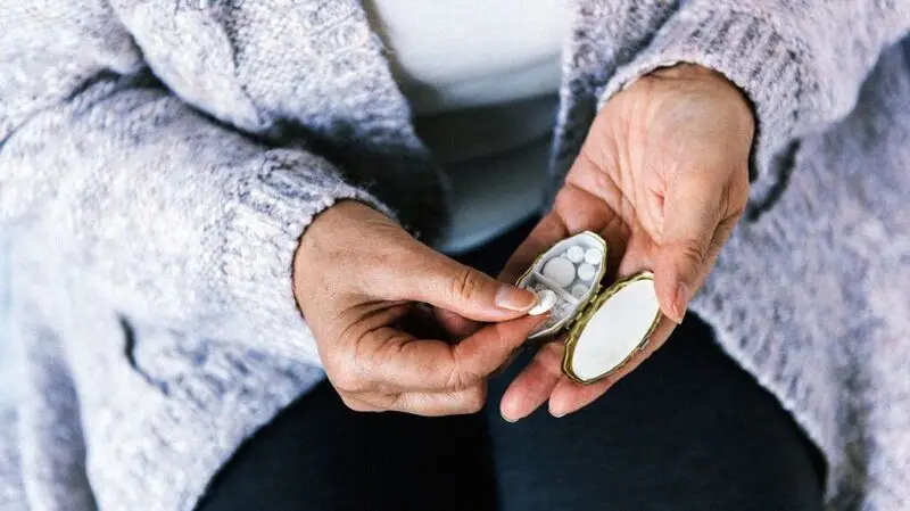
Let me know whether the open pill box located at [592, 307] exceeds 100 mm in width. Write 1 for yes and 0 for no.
0

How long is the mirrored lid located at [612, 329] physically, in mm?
Estimated 53 mm.

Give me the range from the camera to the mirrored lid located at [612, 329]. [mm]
Somewhere near 530 mm.

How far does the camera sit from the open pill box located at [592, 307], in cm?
Close to 52.8 cm.

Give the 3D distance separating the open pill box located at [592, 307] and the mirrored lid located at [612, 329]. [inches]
approx 0.5 in

